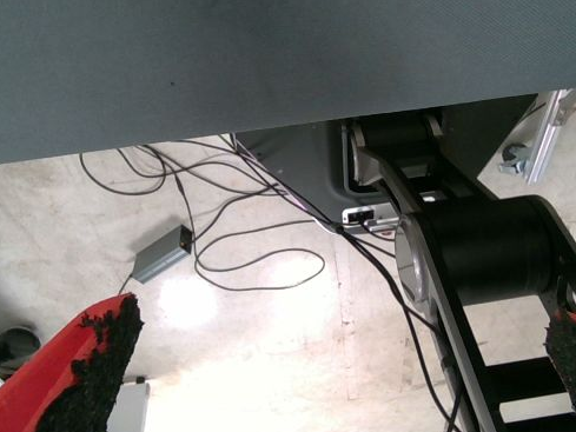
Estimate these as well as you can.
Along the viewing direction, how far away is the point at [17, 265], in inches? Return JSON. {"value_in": 60.6}
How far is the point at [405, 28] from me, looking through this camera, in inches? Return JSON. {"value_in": 7.9}
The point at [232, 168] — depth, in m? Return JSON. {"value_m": 1.367}
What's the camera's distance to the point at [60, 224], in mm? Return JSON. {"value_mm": 1441}
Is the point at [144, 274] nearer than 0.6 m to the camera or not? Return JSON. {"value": false}
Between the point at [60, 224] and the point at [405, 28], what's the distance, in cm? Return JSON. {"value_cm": 145.7}
